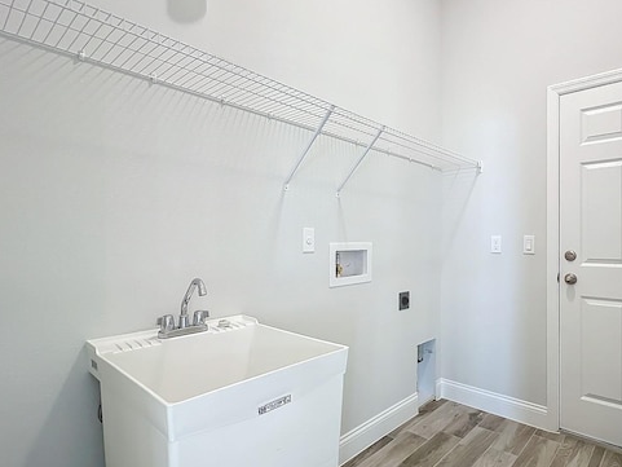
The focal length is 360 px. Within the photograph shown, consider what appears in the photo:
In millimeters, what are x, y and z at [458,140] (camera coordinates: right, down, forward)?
(1059, -660, 2469)

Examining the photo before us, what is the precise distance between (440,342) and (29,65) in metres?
2.55

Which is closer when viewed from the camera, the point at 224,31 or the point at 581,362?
the point at 224,31

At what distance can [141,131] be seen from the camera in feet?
4.05

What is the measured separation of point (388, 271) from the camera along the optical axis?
2130 millimetres

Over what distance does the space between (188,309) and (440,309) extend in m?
1.85

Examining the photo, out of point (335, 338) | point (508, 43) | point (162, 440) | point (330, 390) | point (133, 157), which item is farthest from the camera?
point (508, 43)

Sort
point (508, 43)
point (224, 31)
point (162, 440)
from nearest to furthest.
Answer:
point (162, 440), point (224, 31), point (508, 43)

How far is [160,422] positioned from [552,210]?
221 centimetres

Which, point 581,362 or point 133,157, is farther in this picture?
point 581,362

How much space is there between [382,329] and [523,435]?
1028 millimetres

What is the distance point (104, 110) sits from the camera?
45.7 inches

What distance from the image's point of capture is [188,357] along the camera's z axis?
1177mm

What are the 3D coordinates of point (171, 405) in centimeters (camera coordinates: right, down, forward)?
(-26, 33, 71)

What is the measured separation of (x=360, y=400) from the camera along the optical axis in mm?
1924

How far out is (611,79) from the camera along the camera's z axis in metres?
1.81

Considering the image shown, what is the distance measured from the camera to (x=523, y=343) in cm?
212

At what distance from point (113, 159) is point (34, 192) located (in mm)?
217

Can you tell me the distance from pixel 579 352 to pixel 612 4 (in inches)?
76.8

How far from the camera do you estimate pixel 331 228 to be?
1811mm

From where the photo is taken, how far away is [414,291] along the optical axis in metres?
2.31

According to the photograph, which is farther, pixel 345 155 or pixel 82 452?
pixel 345 155

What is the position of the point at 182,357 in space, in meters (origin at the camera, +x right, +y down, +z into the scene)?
(-0.39, 0.39, 1.17)
